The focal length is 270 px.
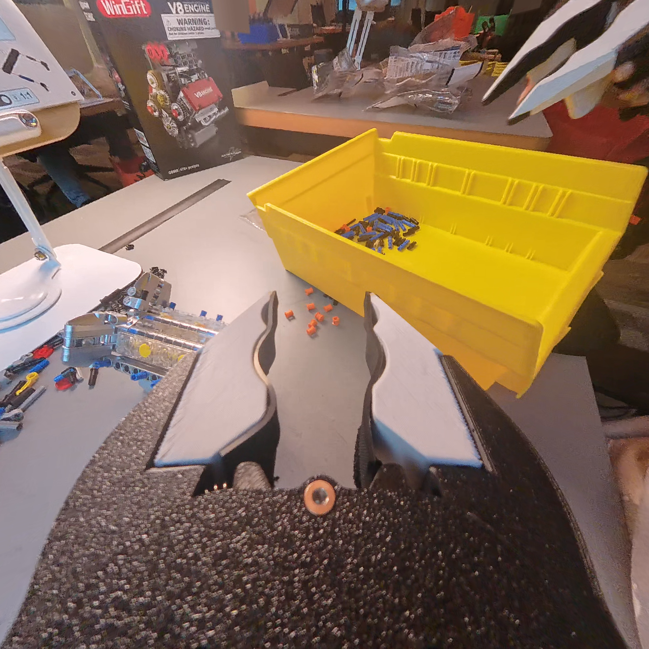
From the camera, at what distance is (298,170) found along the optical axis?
312 millimetres

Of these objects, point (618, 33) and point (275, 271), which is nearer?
point (618, 33)

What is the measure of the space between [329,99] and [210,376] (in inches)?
30.79

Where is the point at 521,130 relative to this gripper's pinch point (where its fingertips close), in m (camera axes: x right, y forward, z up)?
(0.339, 0.315, 0.318)

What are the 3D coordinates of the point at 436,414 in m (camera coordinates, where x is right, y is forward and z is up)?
(0.030, 0.073, -0.024)

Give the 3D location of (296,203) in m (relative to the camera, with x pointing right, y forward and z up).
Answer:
(-0.033, 0.331, 0.147)

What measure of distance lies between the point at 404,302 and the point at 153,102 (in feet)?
1.92

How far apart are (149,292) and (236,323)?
0.16 m

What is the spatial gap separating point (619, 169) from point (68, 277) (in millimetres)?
583

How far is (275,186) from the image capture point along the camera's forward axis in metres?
0.30

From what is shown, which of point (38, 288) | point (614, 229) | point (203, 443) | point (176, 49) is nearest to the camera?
point (203, 443)

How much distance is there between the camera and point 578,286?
0.22 metres

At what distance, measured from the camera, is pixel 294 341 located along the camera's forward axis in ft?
0.92

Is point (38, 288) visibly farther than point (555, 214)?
Yes

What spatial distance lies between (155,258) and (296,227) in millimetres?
245

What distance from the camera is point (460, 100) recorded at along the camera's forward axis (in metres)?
0.52

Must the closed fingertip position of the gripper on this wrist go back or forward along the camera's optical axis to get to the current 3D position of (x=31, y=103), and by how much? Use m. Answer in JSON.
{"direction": "forward", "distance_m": 0.100}

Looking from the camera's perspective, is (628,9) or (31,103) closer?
(628,9)

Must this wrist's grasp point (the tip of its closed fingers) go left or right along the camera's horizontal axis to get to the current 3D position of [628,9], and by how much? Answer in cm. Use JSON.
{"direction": "right", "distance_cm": 21.9}

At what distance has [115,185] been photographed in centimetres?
211.4

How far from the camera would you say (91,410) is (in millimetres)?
233

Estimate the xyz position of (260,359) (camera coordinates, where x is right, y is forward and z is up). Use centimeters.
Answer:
(-2.2, 9.4, -1.2)

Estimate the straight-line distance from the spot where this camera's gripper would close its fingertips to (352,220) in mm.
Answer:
296

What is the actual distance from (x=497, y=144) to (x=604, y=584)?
0.57 metres

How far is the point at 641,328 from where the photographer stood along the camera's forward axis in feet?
4.07

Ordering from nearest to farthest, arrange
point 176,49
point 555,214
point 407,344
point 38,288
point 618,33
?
point 407,344
point 618,33
point 555,214
point 38,288
point 176,49

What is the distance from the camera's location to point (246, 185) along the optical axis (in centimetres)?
54.4
